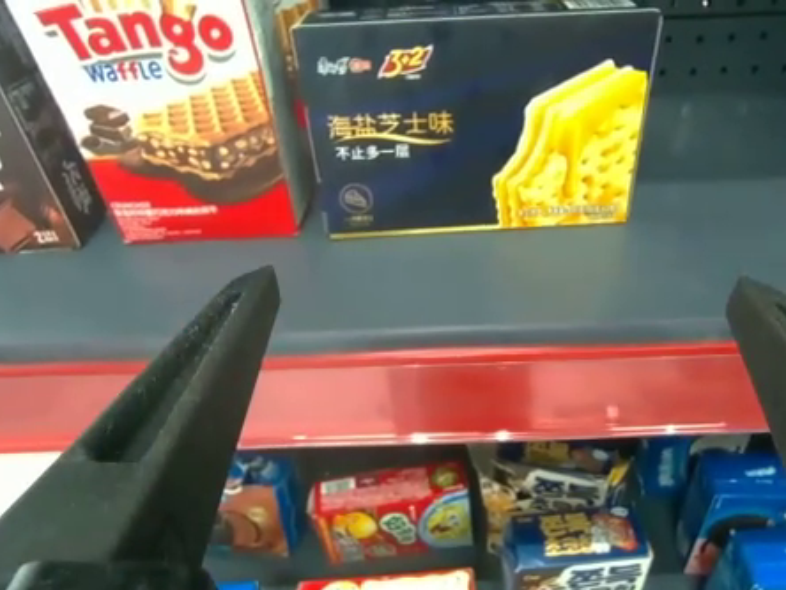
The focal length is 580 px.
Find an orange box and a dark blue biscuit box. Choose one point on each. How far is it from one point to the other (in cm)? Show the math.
Orange box: pixel (388, 512), depth ≈ 51.8 cm
Dark blue biscuit box: pixel (576, 557), depth ≈ 39.9 cm
Offset in the image plane ≈ 14.3 cm
Depth offset = 51.8 - 39.9 = 11.9 cm
Distance = √(offset in the image plane² + depth offset²) = √(14.3² + 11.9²) = 18.6 cm
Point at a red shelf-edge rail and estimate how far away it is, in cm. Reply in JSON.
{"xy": [446, 395], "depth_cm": 22.6}
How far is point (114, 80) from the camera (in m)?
0.235
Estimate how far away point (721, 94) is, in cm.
43.5
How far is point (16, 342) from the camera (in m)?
0.228
